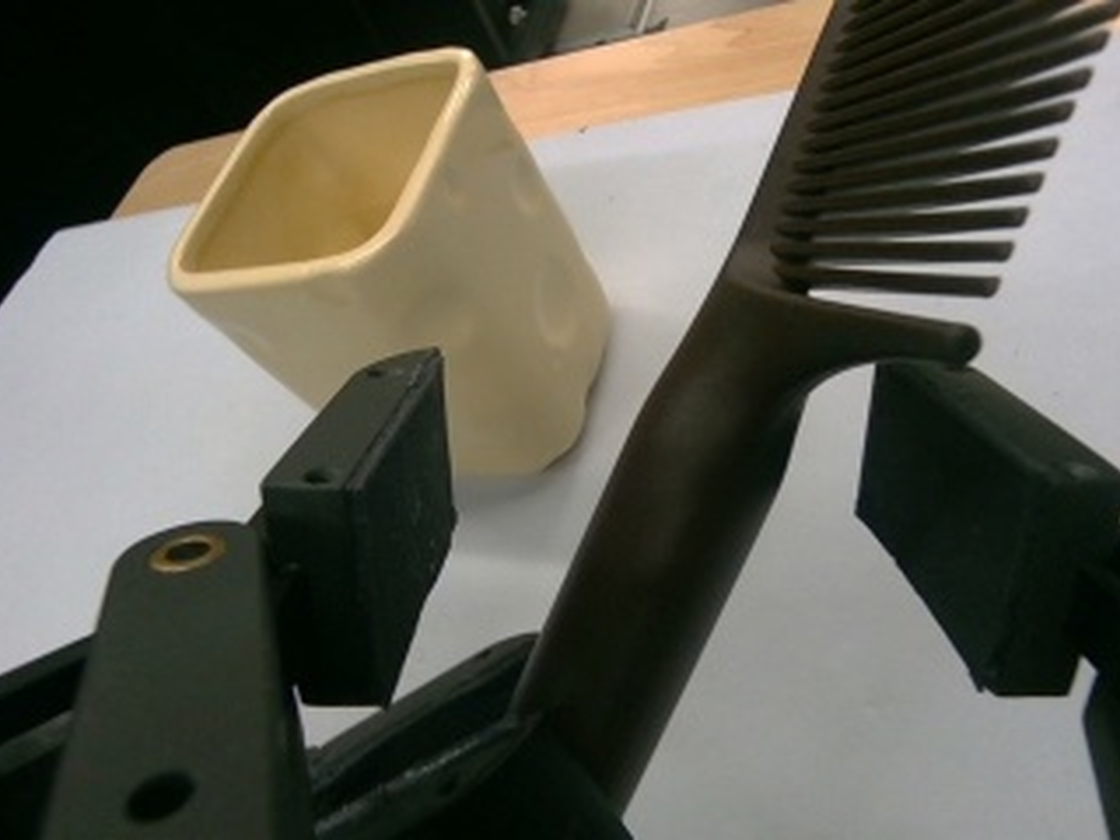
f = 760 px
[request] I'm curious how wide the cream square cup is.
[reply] Approximately 0.131 metres
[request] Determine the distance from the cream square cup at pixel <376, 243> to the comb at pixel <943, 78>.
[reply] Approximately 0.124 metres
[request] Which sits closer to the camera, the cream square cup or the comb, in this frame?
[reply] The comb
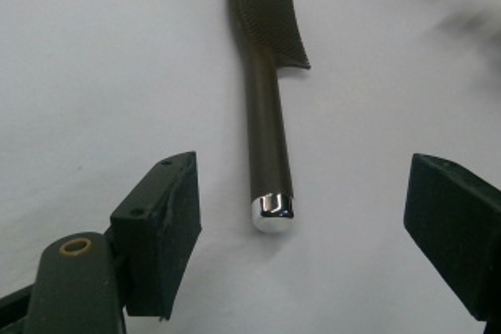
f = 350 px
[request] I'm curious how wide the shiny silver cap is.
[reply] Approximately 0.017 metres
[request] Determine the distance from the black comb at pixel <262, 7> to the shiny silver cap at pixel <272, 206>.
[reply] Approximately 0.157 metres
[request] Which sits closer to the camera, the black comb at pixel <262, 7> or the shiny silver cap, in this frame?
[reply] The shiny silver cap
